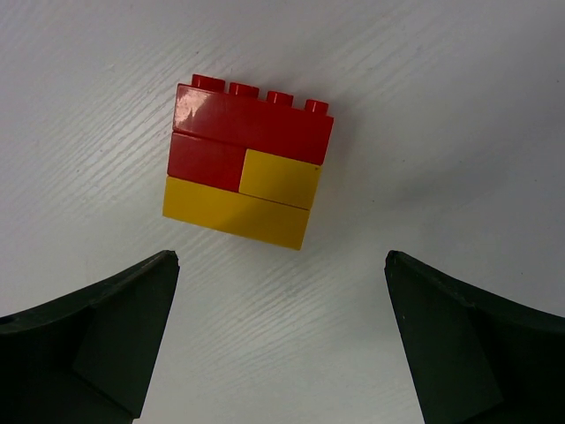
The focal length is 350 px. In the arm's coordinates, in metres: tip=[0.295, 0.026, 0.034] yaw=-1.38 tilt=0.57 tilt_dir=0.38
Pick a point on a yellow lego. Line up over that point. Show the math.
Yellow lego: pixel (277, 178)
Spot straight below the gripper: (287, 232)
Offset right in the picture ≈ 0.000 m
Offset up in the picture ≈ 0.035 m
Picture right, in the arm's axes = (cos(yaw), sin(yaw)) = (cos(-1.38), sin(-1.38)) = (0.190, -0.982)
Picture up, in the arm's axes = (-sin(yaw), cos(yaw)) = (0.982, 0.190)
Move = offset right × picture right + offset up × picture up = 0.000 × (0.190, -0.982) + 0.035 × (0.982, 0.190) = (0.034, 0.007) m
New position = tip + move = (0.295, 0.026) + (0.034, 0.007) = (0.329, 0.033) m
Distance to move = √(0.034² + 0.007²) = 0.035 m
Lined up before the move (within 0.02 m)? 0.035 ≥ 0.02, so no
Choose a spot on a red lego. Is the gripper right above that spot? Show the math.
Red lego: pixel (234, 118)
Spot straight below the gripper: (287, 232)
Offset right in the picture ≈ -0.017 m
Offset up in the picture ≈ 0.058 m
Picture right, in the arm's axes = (cos(yaw), sin(yaw)) = (cos(-1.38), sin(-1.38)) = (0.190, -0.982)
Picture up, in the arm's axes = (-sin(yaw), cos(yaw)) = (0.982, 0.190)
Move = offset right × picture right + offset up × picture up = -0.017 × (0.190, -0.982) + 0.058 × (0.982, 0.190) = (0.054, 0.028) m
New position = tip + move = (0.295, 0.026) + (0.054, 0.028) = (0.349, 0.054) m
Distance to move = √(0.054² + 0.028²) = 0.061 m
Lined up (within 0.02 m)? 0.061 ≥ 0.02, so no
